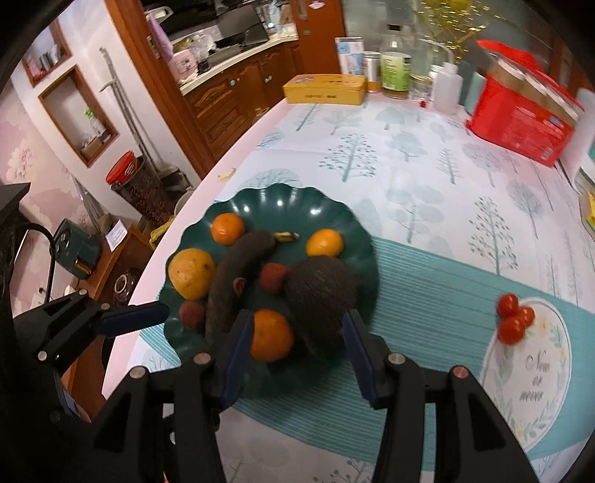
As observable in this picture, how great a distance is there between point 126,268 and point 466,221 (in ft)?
4.378

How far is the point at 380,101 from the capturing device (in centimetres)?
40.9

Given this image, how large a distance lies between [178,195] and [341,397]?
1401mm

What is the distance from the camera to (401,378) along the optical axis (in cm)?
6.5

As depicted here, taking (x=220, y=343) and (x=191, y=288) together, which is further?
(x=191, y=288)

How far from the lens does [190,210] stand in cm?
32.8

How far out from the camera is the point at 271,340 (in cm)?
17.5

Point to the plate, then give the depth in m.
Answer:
(283, 203), 0.271 m

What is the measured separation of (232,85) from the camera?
110.6 cm

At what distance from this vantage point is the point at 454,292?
0.198m

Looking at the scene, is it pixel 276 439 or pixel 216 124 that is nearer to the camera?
pixel 276 439

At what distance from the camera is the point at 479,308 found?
0.598ft

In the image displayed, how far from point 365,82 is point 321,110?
14.8cm

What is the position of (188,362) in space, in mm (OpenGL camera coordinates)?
(-41, -40, -71)

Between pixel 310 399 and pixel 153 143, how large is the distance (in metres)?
1.444

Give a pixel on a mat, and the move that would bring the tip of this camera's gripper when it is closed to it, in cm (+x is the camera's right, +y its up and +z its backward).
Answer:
[439, 290], offset (14.6, 0.0, -7.4)

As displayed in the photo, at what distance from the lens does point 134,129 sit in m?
0.834

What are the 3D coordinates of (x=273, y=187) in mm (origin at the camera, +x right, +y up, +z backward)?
(-32, 86, -275)

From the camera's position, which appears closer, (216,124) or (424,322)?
(424,322)
